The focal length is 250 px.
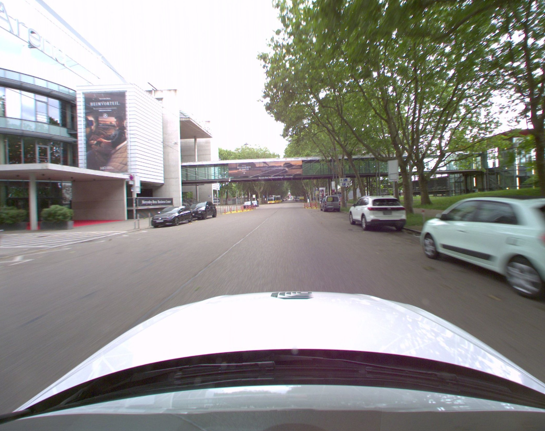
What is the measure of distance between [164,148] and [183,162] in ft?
18.9

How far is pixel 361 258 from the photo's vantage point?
6349 millimetres

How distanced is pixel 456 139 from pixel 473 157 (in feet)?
9.02

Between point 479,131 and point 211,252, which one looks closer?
point 211,252

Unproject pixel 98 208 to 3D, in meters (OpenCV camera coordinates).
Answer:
(-18.01, -0.84, 27.41)

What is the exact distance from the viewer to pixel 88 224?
2365 cm

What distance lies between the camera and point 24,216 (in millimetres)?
19719

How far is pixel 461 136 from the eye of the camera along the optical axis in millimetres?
28019

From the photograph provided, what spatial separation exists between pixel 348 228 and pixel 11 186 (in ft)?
103

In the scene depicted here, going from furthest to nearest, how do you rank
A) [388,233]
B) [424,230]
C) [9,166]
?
1. [9,166]
2. [388,233]
3. [424,230]

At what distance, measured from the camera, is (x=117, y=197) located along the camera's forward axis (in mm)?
27132

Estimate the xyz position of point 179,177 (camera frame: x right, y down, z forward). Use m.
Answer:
(-12.96, -5.42, 36.03)

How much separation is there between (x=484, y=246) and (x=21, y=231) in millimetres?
26640

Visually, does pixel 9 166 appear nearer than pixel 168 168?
Yes

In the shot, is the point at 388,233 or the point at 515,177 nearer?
the point at 388,233

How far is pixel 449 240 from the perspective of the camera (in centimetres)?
539

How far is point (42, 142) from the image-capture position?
2736 cm

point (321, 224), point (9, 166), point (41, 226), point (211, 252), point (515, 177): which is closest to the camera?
point (211, 252)

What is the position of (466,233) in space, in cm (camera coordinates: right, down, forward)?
(391, 37, 486)

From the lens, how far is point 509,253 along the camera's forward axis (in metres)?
3.99

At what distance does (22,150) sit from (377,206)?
32730 mm

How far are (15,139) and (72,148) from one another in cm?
455

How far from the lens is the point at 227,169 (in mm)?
41130
